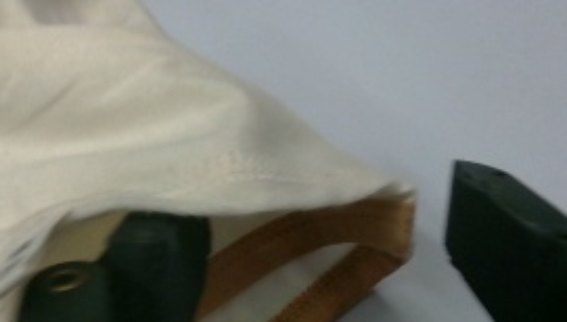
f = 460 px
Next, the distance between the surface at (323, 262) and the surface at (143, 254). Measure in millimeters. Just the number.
50
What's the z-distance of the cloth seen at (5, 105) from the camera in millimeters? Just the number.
131
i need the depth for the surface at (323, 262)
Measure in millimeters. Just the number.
107
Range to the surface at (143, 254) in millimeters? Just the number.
69
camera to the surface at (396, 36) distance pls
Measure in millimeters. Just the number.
179
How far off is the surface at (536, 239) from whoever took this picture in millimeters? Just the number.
68
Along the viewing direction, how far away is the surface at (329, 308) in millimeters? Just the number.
101
